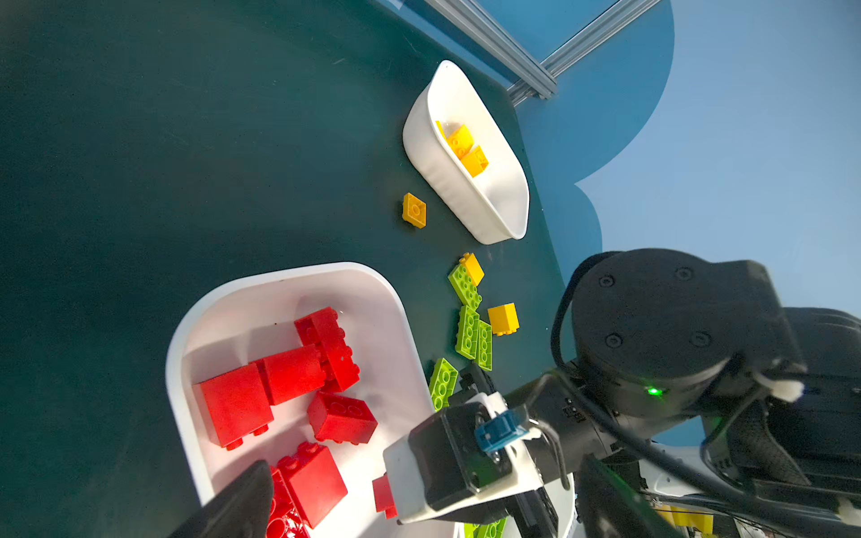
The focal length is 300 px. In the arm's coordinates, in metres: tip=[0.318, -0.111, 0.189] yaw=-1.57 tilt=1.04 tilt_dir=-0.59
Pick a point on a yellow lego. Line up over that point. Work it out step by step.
Yellow lego: at (503, 314)
Where the gripper would land: (261, 435)
Error right in the picture ≈ 0.326 m
Error up in the picture ≈ 0.138 m
Picture right, in the arm's axes = (cos(yaw), sin(yaw)) = (cos(-1.57), sin(-1.57)) = (0.001, -1.000)
Picture up, in the arm's axes = (-sin(yaw), cos(yaw)) = (1.000, 0.001)
Move = error right · picture right + error up · picture up = 0.326 · (0.001, -1.000) + 0.138 · (1.000, 0.001) = (0.138, -0.326) m
Goal = tip + move = (0.318, -0.111) + (0.138, -0.326) = (0.456, -0.437) m
Distance to move = √(0.138² + (-0.326)²) = 0.354 m
Lined up to begin with (within 0.02 m)? 0.354 ≥ 0.02, so no
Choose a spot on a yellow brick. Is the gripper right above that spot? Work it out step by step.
Yellow brick: at (471, 262)
Where the gripper would land: (261, 435)
Error right in the picture ≈ 0.255 m
Error up in the picture ≈ 0.199 m
Picture right, in the arm's axes = (cos(yaw), sin(yaw)) = (cos(-1.57), sin(-1.57)) = (0.001, -1.000)
Picture up, in the arm's axes = (-sin(yaw), cos(yaw)) = (1.000, 0.001)
Move = error right · picture right + error up · picture up = 0.255 · (0.001, -1.000) + 0.199 · (1.000, 0.001) = (0.199, -0.255) m
Goal = tip + move = (0.318, -0.111) + (0.199, -0.255) = (0.517, -0.366) m
Distance to move = √(0.199² + (-0.255)²) = 0.323 m
Lined up (within 0.02 m)? 0.323 ≥ 0.02, so no
